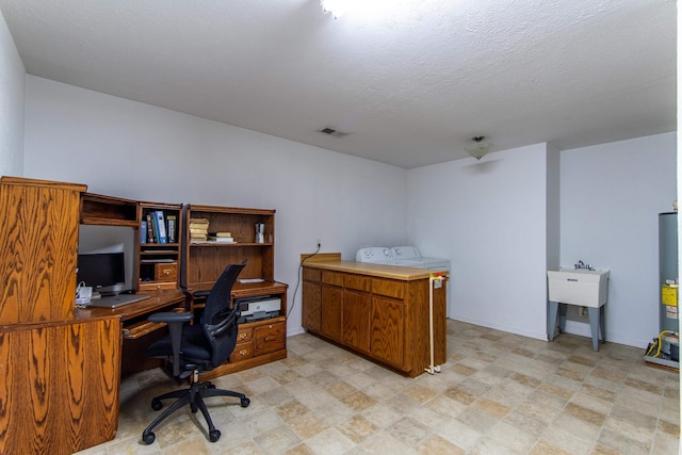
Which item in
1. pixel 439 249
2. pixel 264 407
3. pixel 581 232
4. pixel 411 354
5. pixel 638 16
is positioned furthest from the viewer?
pixel 439 249

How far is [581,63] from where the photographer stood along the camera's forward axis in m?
2.06

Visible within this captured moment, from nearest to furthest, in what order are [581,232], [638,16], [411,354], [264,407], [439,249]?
[638,16] → [264,407] → [411,354] → [581,232] → [439,249]

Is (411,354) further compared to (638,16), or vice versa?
(411,354)

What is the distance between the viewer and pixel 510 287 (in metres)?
4.09

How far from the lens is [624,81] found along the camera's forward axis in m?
2.29

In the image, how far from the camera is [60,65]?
2.20m

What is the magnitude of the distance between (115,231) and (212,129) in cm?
137

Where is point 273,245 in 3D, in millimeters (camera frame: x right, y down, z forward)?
(-734, 196, 3316)

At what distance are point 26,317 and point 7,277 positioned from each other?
234mm

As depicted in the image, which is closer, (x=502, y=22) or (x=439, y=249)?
(x=502, y=22)

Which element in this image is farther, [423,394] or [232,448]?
[423,394]

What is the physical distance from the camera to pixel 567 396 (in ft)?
8.01

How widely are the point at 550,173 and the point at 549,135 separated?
0.55 meters

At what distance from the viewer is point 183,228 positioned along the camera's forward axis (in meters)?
3.01

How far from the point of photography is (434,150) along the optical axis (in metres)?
4.25

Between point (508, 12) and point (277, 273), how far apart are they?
3.17 metres

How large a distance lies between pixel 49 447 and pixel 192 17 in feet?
8.19

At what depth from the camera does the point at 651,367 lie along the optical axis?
2994 millimetres

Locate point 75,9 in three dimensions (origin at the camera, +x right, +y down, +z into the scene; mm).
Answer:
(-1424, -1170, 1638)

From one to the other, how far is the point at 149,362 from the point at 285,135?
2.74 m

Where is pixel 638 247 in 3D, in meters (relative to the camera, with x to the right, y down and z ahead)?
(3.50, 0.24, 3.59)

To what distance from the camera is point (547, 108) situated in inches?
110
